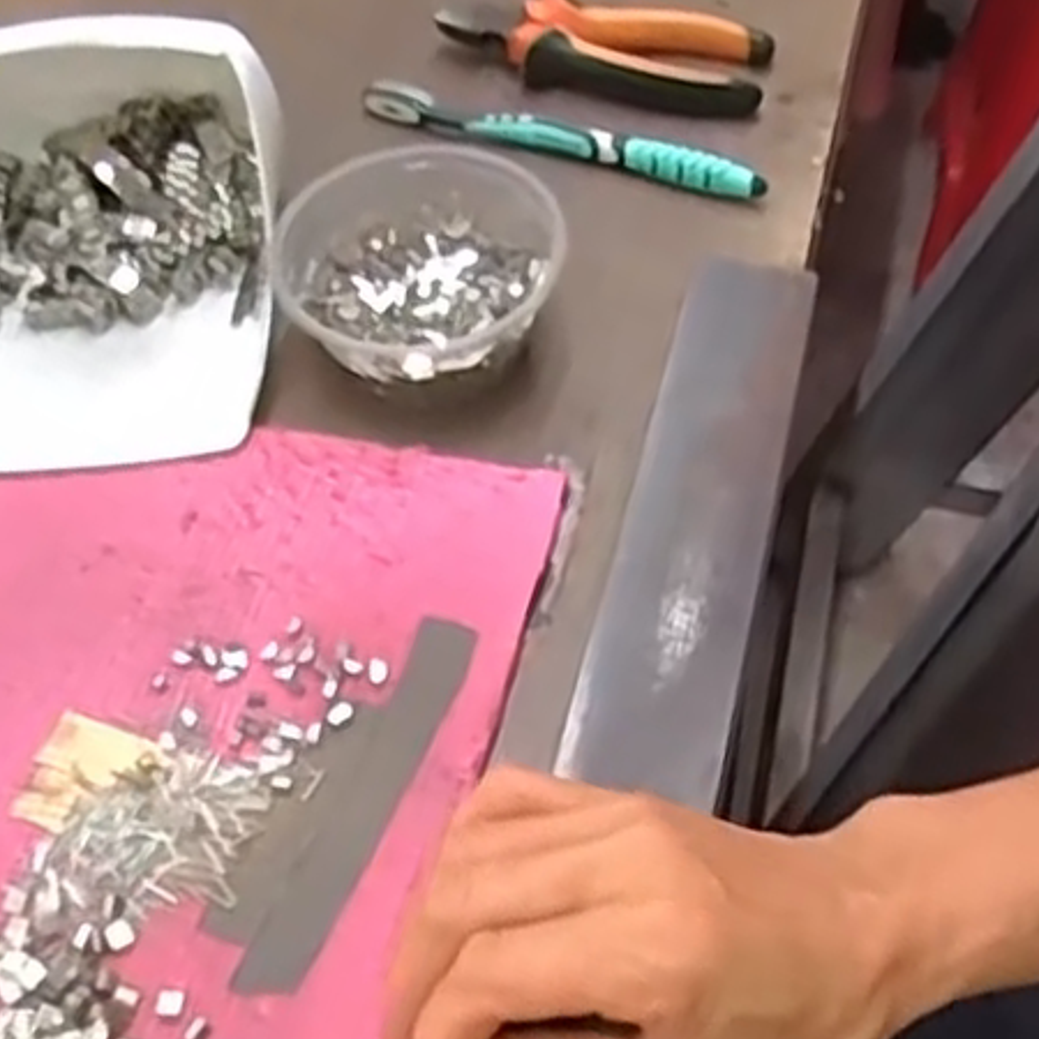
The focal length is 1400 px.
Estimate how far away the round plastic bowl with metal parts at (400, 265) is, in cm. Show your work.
Opposite edges: (271, 259), (564, 259)
True span ≈ 11.1 cm
Span in pixels = 564 − 271 = 293 px
Distance = focal length × true span ÷ span in pixels = 1400 × 11.1 ÷ 293 = 53.0 cm
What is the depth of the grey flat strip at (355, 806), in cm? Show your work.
Opposite edges: (451, 620), (233, 992)
True span ≈ 12.8 cm
Span in pixels = √((451 − 233)² + (992 − 620)²) = 431 px
Distance = focal length × true span ÷ span in pixels = 1400 × 12.8 ÷ 431 = 41.6 cm
